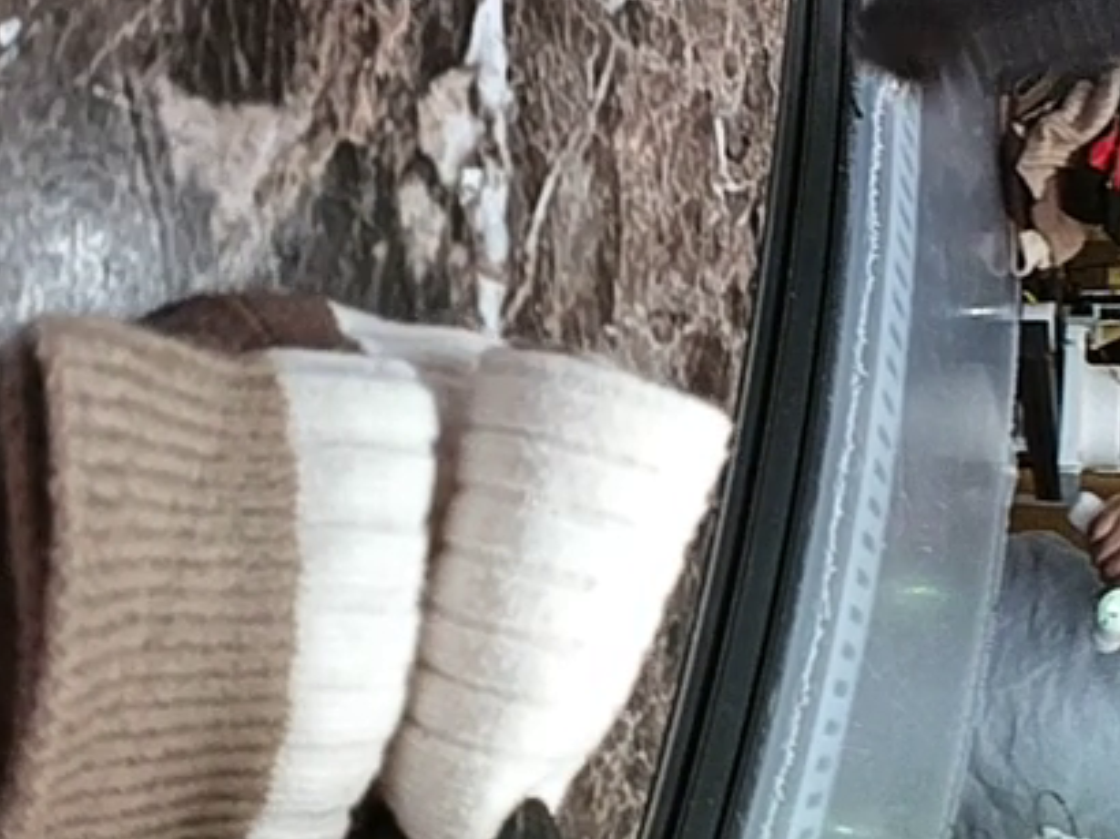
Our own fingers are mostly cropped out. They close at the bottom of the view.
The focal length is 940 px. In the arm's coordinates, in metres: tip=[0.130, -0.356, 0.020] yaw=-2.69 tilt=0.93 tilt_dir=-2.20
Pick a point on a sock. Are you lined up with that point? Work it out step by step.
Sock: at (219, 515)
Going straight down, the gripper lands at: (361, 791)
Offset right in the image ~ -0.029 m
Offset up in the image ~ 0.041 m
Image right, in the arm's axes = (cos(yaw), sin(yaw)) = (cos(-2.69), sin(-2.69)) = (-0.900, -0.436)
Image up, in the arm's axes = (-sin(yaw), cos(yaw)) = (0.436, -0.900)
Move = offset right * image right + offset up * image up = -0.029 * (-0.900, -0.436) + 0.041 * (0.436, -0.900) = (0.044, -0.024) m
Goal = tip + move = (0.130, -0.356) + (0.044, -0.024) = (0.174, -0.380) m
Distance to move = sqrt(0.044**2 + (-0.024)**2) = 0.050 m
Lined up (within 0.02 m)? 0.050 >= 0.02, so no
